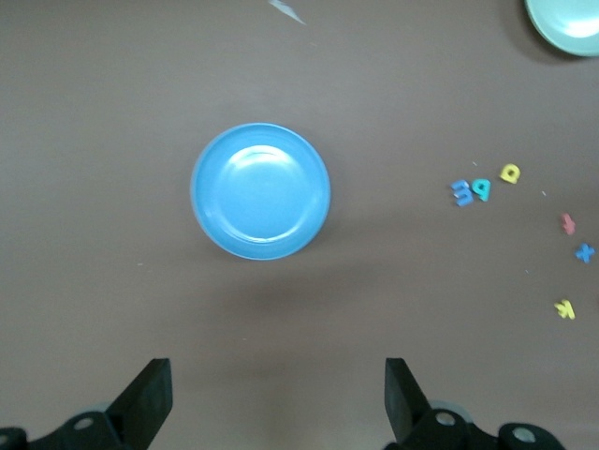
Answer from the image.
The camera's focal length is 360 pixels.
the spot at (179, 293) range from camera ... 57.2 centimeters
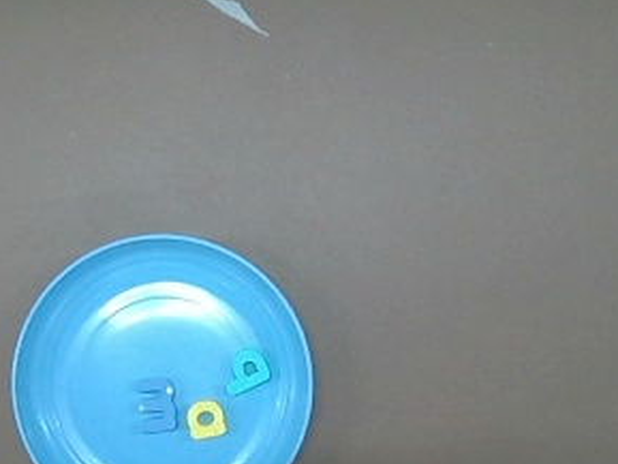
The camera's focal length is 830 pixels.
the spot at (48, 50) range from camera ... 56.5 centimeters
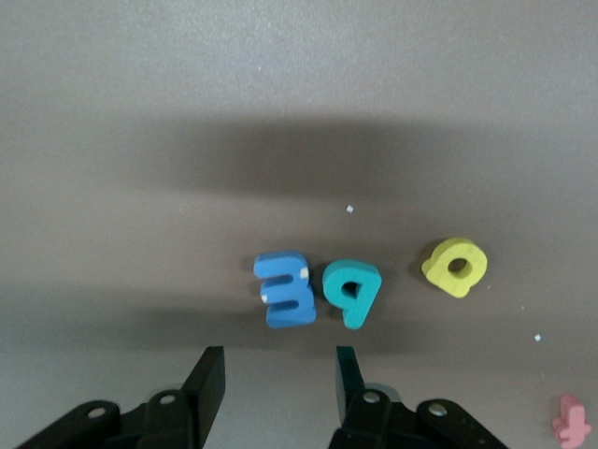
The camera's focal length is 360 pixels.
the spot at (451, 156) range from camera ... 15.5 centimeters
